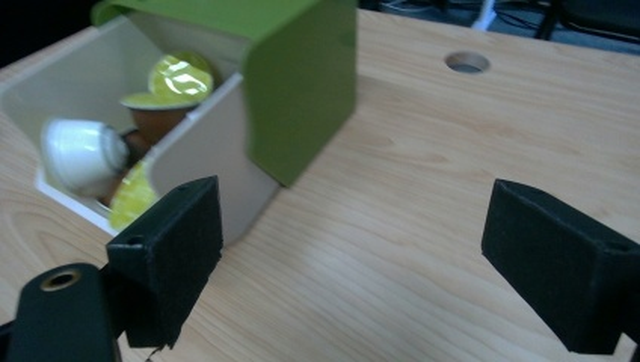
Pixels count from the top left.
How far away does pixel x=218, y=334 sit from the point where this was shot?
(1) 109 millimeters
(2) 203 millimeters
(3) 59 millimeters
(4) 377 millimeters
(2) 203 millimeters
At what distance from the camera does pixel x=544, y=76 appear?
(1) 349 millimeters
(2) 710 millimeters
(1) 349 millimeters
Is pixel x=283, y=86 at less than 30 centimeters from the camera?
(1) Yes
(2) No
(1) Yes
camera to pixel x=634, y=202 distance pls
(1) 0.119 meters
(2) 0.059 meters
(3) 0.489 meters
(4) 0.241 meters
(4) 0.241 meters
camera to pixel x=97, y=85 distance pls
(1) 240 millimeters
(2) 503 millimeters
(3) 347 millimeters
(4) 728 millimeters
(1) 240 millimeters
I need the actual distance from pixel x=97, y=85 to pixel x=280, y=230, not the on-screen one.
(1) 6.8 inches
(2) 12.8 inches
(1) 6.8 inches
